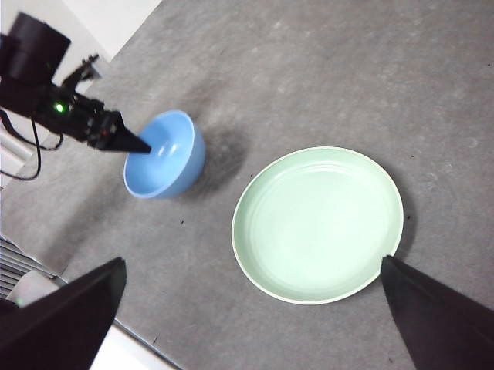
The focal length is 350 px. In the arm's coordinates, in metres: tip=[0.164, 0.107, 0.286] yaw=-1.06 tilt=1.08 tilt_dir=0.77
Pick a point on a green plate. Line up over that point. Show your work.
Green plate: pixel (318, 219)
Where the gripper would land: below the image
Offset right in the image: about -0.030 m
Offset up in the image: about 0.169 m
Image right, in the arm's axes = (cos(yaw), sin(yaw)) = (cos(-1.06), sin(-1.06)) = (0.489, -0.872)
Image up, in the arm's axes = (-sin(yaw), cos(yaw)) = (0.872, 0.489)
Move = offset right * image right + offset up * image up = -0.030 * (0.489, -0.872) + 0.169 * (0.872, 0.489) = (0.133, 0.109) m
New position = tip + move = (0.164, 0.107) + (0.133, 0.109) = (0.297, 0.216) m
Distance to move = sqrt(0.133^2 + 0.109^2) = 0.172 m
Lined up already (within 0.02 m)? 0.172 >= 0.02, so no
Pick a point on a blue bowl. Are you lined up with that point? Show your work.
Blue bowl: pixel (160, 173)
Where the gripper would land: below the image
Offset right in the image: about -0.261 m
Offset up in the image: about 0.289 m
Image right, in the arm's axes = (cos(yaw), sin(yaw)) = (cos(-1.06), sin(-1.06)) = (0.489, -0.872)
Image up, in the arm's axes = (-sin(yaw), cos(yaw)) = (0.872, 0.489)
Move = offset right * image right + offset up * image up = -0.261 * (0.489, -0.872) + 0.289 * (0.872, 0.489) = (0.124, 0.369) m
New position = tip + move = (0.164, 0.107) + (0.124, 0.369) = (0.288, 0.476) m
Distance to move = sqrt(0.124^2 + 0.369^2) = 0.389 m
Lined up (within 0.02 m)? 0.389 >= 0.02, so no
